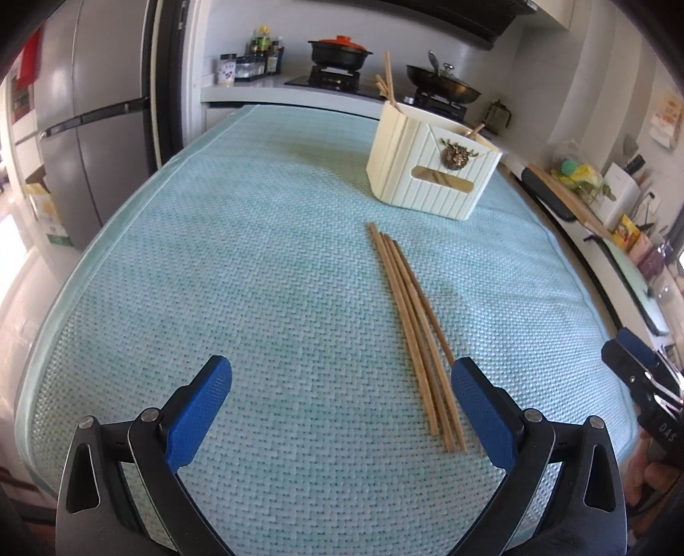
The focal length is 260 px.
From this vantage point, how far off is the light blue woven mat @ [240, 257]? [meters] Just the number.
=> 0.231
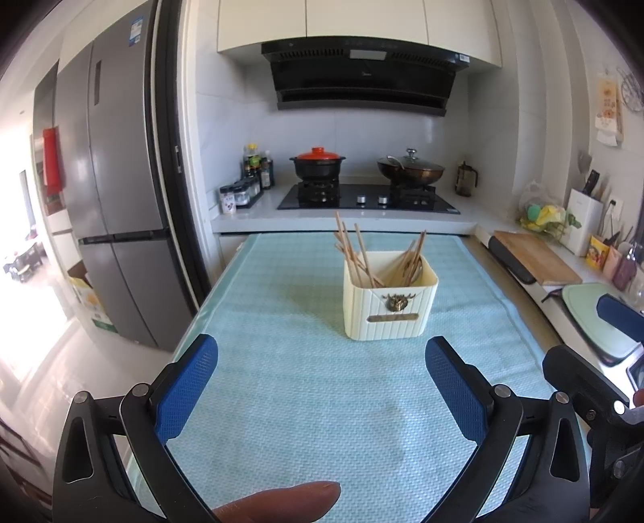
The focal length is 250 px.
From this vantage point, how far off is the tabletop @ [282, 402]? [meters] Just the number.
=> 0.342
